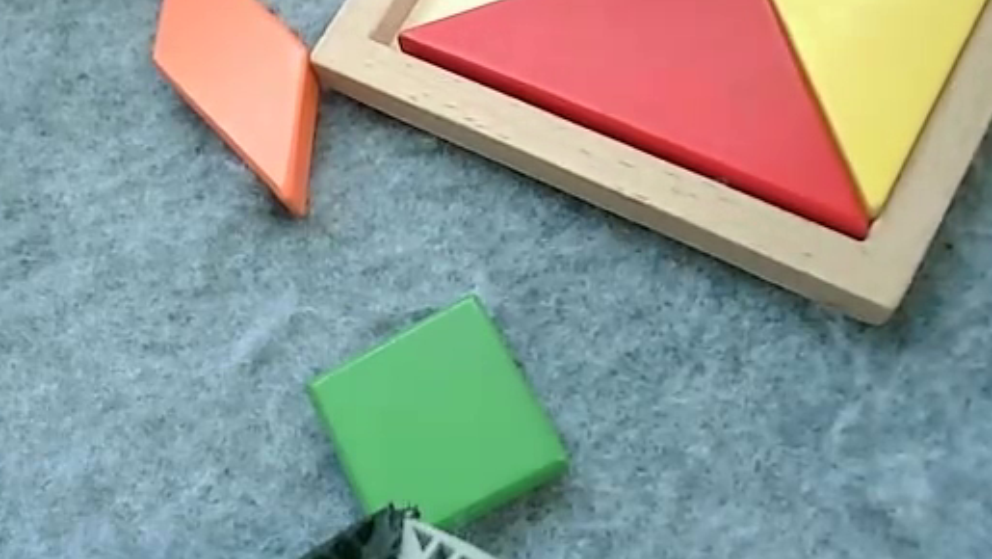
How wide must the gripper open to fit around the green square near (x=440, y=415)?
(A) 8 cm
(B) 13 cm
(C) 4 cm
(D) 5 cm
(C) 4 cm
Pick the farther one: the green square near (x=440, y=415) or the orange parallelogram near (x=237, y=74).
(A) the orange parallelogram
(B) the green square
(A) the orange parallelogram
